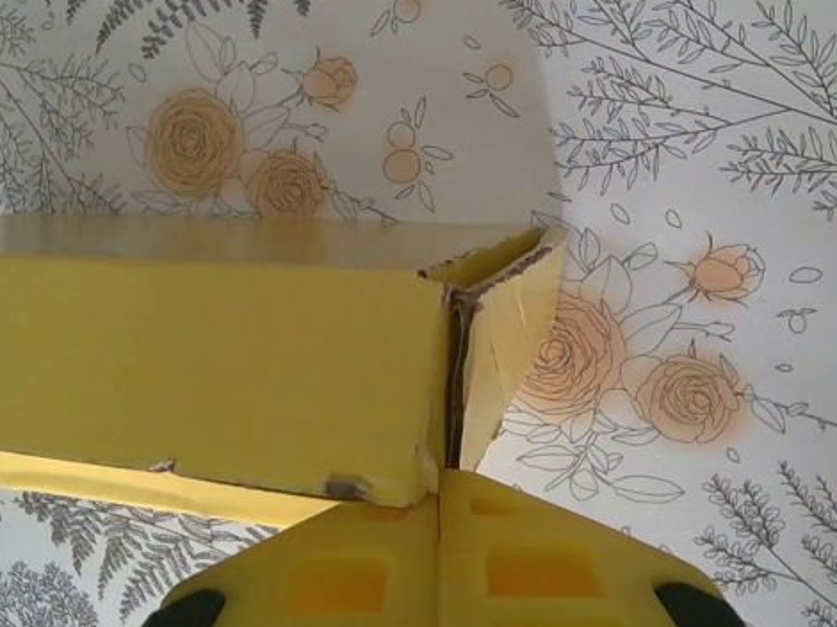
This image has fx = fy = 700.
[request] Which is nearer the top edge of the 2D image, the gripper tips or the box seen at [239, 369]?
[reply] The box seen at [239, 369] is closer to the top edge than the gripper tips.
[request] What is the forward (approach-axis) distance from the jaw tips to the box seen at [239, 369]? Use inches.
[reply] Moving straight along its axis, the tool tip reaches the level of the box after 0.2 in.
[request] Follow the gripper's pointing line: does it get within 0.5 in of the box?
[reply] No
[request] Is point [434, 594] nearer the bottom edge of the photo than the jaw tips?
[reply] Yes.
